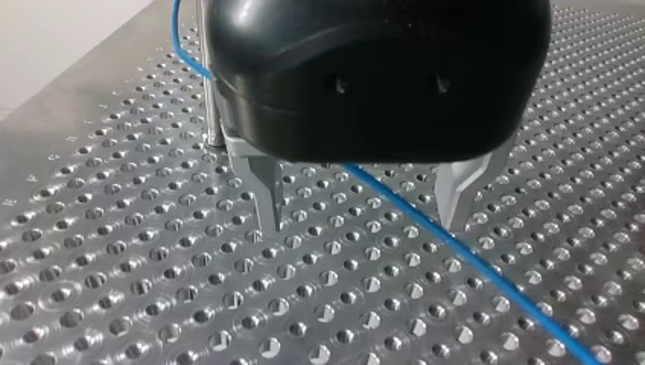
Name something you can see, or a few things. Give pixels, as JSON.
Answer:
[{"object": "blue cable", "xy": [472, 256]}, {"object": "upright post", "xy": [206, 84]}]

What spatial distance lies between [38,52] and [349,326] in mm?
1439

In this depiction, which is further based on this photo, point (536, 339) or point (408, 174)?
point (408, 174)

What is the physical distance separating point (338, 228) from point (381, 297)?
47 millimetres

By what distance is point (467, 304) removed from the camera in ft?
0.694

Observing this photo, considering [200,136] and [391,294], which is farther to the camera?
[200,136]

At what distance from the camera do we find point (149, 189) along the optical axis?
250 mm

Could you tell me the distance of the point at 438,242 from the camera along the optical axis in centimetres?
24.1

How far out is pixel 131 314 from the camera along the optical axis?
19.0 centimetres

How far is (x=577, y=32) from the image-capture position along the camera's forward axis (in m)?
0.532

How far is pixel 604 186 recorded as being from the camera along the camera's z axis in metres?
0.300

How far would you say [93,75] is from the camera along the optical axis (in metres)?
0.340

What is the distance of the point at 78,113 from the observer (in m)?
0.300

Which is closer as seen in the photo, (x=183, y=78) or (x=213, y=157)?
(x=213, y=157)

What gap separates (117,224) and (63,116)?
11.4 cm

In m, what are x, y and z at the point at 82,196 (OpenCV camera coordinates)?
(-0.127, 0.000, 0.242)

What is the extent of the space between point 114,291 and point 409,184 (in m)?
0.168

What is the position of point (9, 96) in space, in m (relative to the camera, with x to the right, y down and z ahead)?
(-0.961, -0.304, 1.398)
